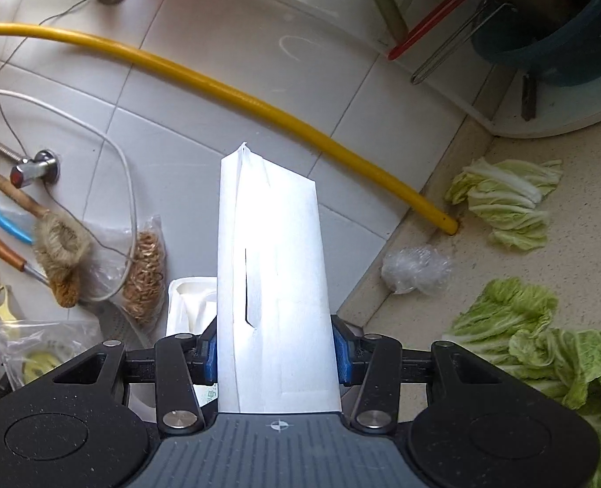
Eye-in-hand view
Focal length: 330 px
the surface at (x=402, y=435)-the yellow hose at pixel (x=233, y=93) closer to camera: The surface at (x=402, y=435)
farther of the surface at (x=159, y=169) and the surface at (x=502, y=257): The surface at (x=159, y=169)
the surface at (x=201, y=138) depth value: 0.349 m
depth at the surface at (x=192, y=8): 0.283 m
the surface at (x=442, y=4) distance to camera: 0.227 m
